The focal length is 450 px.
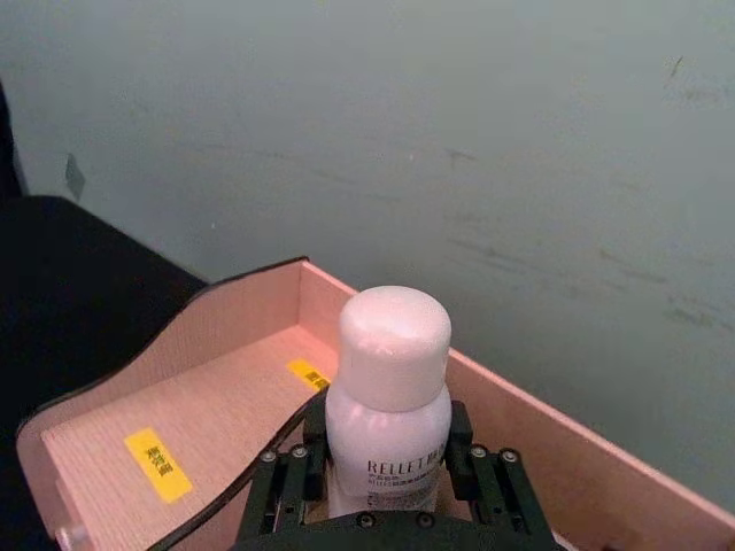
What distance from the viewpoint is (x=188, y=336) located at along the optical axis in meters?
0.280

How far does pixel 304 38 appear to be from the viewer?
34.9 centimetres

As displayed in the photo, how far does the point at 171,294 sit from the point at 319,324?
0.876ft

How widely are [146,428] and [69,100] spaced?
0.571 metres

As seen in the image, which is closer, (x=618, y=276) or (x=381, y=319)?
(x=381, y=319)

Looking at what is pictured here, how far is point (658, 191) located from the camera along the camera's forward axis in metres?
0.242

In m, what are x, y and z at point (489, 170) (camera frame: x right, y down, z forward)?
(0.081, -0.069, 0.294)

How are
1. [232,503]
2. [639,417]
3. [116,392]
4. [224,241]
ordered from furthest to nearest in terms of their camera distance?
1. [224,241]
2. [639,417]
3. [116,392]
4. [232,503]

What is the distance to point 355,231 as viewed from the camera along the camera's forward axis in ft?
1.252

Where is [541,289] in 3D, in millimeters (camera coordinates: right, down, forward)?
(118, 9, 300)

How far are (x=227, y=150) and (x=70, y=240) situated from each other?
312mm

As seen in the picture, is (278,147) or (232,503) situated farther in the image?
(278,147)

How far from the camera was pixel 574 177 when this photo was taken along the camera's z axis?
265 millimetres

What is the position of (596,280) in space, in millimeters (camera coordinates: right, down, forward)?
(142, 3, 276)

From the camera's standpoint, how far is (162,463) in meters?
0.227

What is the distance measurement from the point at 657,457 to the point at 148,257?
0.574 metres

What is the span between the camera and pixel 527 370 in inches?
12.86

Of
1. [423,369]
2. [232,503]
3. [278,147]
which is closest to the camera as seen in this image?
[423,369]

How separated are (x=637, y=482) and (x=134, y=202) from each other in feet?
2.023

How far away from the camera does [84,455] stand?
0.226 meters

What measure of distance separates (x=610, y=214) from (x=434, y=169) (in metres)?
0.117

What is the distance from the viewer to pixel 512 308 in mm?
317
